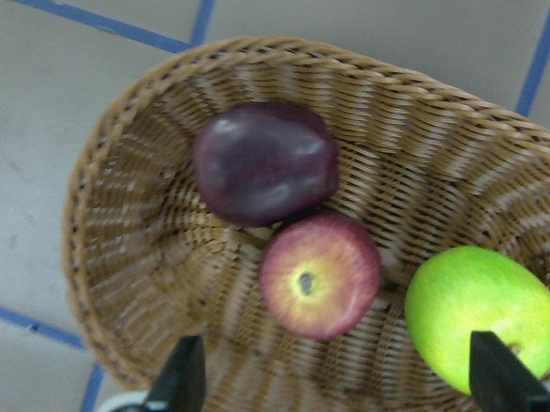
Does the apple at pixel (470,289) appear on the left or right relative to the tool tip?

Hmm, right.

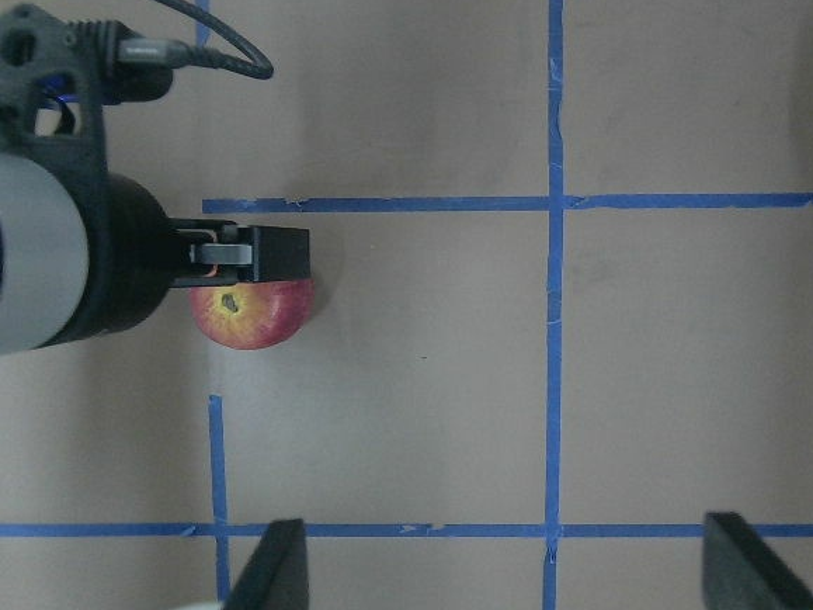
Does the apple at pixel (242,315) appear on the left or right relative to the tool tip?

Hmm, left.

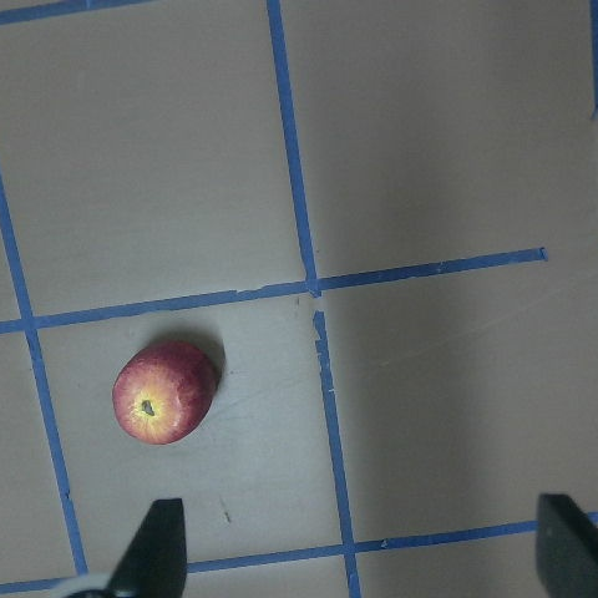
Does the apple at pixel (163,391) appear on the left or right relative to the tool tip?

Hmm, left.

